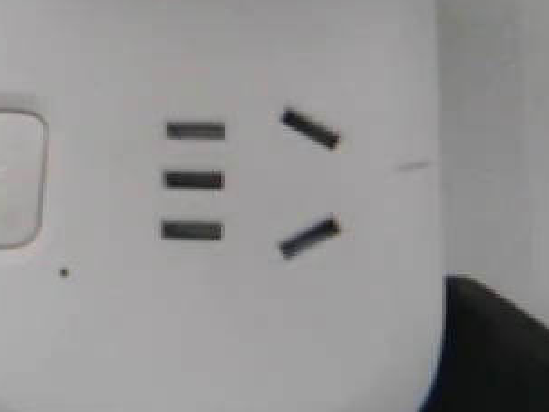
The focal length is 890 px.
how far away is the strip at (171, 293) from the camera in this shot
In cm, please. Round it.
11
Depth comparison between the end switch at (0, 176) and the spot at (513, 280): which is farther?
spot at (513, 280)
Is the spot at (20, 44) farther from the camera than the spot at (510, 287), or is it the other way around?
spot at (510, 287)
